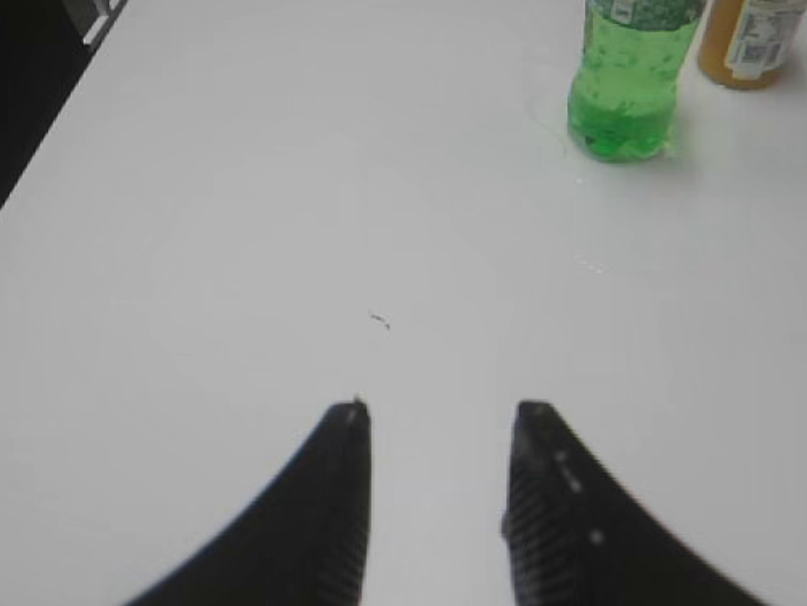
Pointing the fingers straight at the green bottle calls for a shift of 10.0 centimeters to the right and 4.0 centimeters up.
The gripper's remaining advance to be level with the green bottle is 30.2 centimeters.
